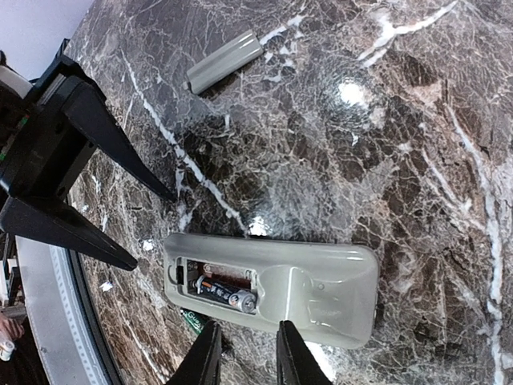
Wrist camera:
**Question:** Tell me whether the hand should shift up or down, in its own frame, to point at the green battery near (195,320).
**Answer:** Down.

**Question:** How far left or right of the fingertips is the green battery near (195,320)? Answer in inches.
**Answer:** 1.4 in to the left.

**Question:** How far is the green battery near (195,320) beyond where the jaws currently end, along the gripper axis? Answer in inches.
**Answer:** 2.1 in.

